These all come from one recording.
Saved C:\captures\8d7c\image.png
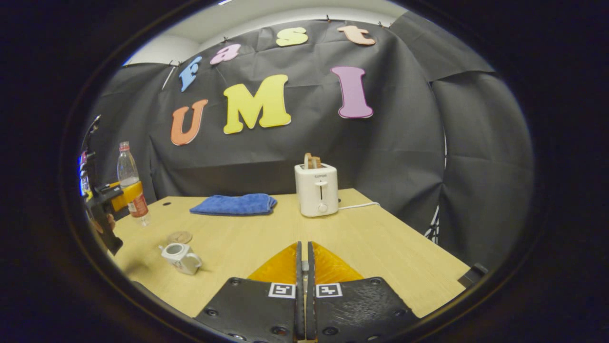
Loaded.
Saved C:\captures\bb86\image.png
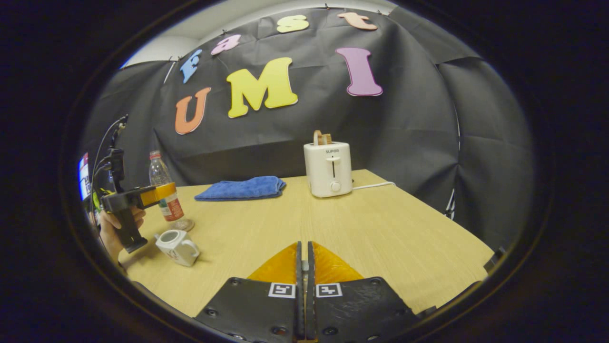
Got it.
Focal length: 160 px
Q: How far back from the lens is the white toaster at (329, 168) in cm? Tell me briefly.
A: About 44.8cm from the camera.
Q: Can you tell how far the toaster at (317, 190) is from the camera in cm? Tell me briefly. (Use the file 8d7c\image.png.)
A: 48.3cm or so.
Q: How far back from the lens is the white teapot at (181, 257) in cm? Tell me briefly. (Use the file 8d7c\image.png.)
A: Estimated at 18.5cm.
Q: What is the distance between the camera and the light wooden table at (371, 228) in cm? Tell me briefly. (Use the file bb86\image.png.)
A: About 28.3cm from the camera.
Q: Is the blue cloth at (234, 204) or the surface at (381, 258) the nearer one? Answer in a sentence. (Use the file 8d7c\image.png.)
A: The surface at (381, 258) is nearer the lens.
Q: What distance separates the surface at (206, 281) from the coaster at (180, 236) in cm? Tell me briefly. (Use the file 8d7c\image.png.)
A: About 24.5cm, straight-line.
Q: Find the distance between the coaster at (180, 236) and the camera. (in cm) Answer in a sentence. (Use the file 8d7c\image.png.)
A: It's roughly 34.7cm from the lens.
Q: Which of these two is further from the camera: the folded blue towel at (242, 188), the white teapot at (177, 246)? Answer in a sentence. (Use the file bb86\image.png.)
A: The more distant is the folded blue towel.
